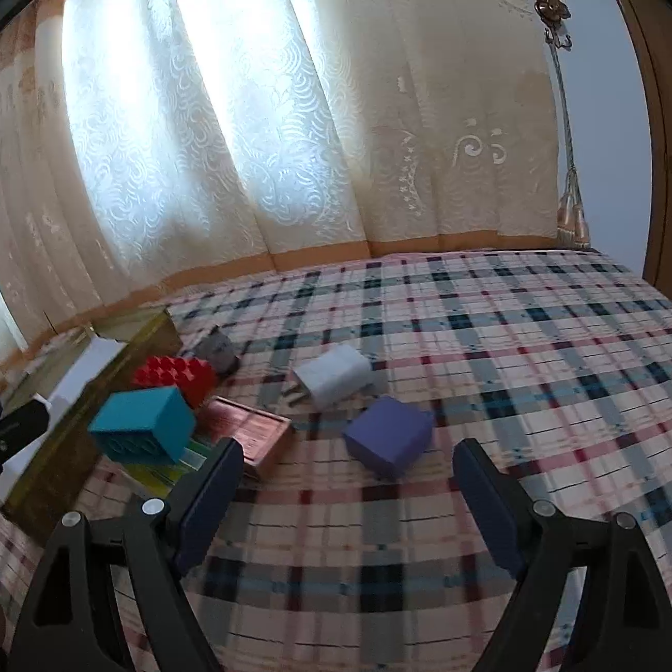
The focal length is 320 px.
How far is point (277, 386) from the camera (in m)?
0.248
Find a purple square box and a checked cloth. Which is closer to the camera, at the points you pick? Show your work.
Purple square box: pixel (387, 437), depth: about 16.7 cm
Checked cloth: pixel (585, 383), depth: about 18.8 cm
Depths: 16.7 < 18.8
Closer to the camera: purple square box
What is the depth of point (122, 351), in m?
0.245
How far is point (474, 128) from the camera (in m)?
0.311
